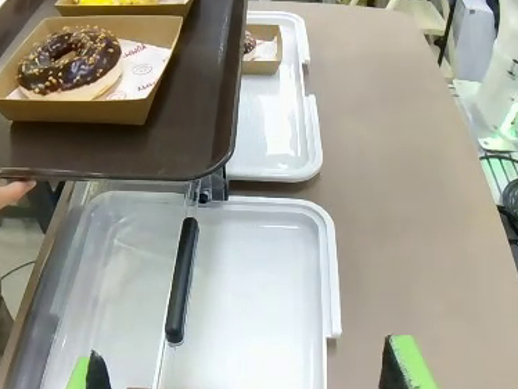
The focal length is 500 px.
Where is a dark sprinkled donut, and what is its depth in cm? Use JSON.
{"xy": [72, 57], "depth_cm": 42.1}
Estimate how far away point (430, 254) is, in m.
0.56
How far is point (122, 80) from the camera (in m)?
0.42
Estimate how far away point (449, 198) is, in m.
0.62
